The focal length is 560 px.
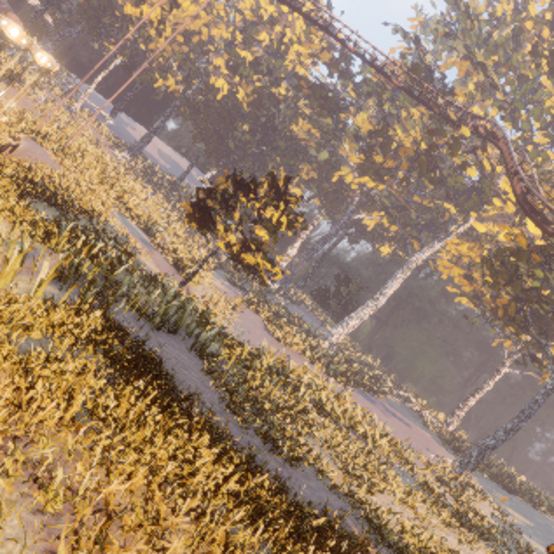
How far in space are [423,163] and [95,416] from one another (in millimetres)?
41420

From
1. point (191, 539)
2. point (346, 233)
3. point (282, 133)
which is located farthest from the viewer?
point (346, 233)

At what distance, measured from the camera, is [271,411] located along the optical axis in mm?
15892

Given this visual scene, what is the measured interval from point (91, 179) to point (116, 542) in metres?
29.1

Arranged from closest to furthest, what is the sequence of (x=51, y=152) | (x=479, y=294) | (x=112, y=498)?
(x=112, y=498), (x=51, y=152), (x=479, y=294)

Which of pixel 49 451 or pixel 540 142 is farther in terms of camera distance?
pixel 540 142

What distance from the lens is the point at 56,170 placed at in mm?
28678

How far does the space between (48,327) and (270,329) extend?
24.5m

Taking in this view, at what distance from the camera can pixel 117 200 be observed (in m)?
32.8

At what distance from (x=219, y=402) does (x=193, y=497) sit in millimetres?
5269

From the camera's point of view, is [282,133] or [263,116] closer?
[282,133]

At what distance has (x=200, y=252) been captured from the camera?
44.0 m

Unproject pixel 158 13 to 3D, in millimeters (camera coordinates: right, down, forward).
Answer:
(-11029, -24510, 48032)

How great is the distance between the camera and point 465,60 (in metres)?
50.5

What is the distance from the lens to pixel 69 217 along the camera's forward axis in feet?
74.5

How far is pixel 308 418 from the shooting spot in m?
18.5

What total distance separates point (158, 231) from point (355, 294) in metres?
23.4

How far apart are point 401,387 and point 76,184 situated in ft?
120

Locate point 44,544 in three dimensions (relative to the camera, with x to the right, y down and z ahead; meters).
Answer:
(-2.26, 2.52, 5.60)

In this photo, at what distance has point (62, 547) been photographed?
532 cm

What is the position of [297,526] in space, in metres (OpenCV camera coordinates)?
(0.27, 3.95, 9.82)

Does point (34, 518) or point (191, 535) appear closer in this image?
point (34, 518)

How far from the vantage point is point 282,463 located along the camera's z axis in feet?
42.5
